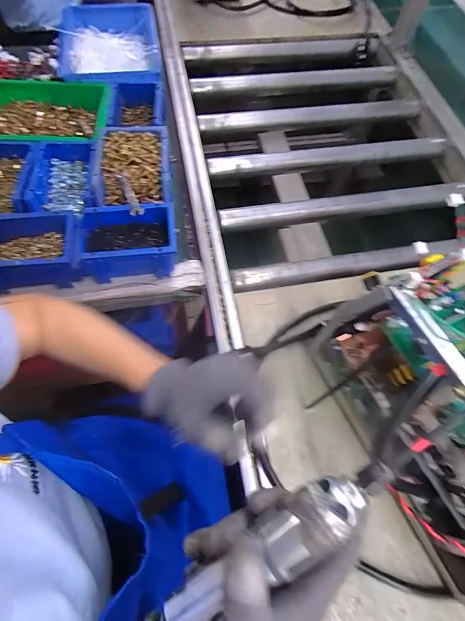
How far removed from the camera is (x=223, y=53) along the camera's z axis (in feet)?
3.10

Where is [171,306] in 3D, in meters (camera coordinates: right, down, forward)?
(-0.147, -0.010, 0.799)

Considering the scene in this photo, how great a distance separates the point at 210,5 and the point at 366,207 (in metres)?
0.84

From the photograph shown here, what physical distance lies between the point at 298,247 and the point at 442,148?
411 millimetres

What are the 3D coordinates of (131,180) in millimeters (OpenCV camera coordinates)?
(-171, -221, 562)

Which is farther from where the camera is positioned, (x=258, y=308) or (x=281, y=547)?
(x=258, y=308)

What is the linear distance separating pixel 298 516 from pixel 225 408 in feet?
0.29

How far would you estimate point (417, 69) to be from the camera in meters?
0.94

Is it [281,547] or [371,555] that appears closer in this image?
[281,547]

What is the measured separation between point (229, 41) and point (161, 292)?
0.84m

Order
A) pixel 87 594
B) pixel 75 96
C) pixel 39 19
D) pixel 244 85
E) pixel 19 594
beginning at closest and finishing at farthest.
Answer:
pixel 19 594
pixel 87 594
pixel 75 96
pixel 244 85
pixel 39 19

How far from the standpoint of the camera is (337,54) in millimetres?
987

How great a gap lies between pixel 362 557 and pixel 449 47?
4.477ft

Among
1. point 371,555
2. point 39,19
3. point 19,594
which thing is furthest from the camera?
point 39,19

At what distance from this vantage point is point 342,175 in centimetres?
148.1

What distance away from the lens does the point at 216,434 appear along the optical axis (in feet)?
0.85

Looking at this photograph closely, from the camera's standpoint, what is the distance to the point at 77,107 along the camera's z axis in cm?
70.8

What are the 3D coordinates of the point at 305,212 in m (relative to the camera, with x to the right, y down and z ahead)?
(0.154, -0.206, 0.697)

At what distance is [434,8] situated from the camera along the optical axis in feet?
3.40

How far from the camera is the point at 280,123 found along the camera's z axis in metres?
0.83

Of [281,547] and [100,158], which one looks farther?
[100,158]

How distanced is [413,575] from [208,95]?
3.490ft

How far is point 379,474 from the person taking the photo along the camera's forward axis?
229mm
